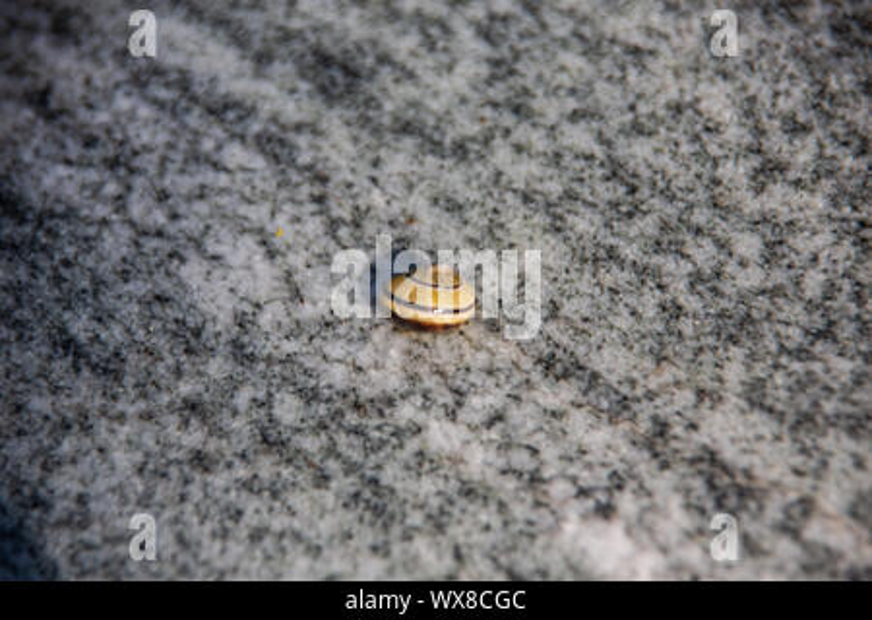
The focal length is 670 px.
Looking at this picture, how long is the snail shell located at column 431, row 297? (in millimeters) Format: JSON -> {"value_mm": 19}
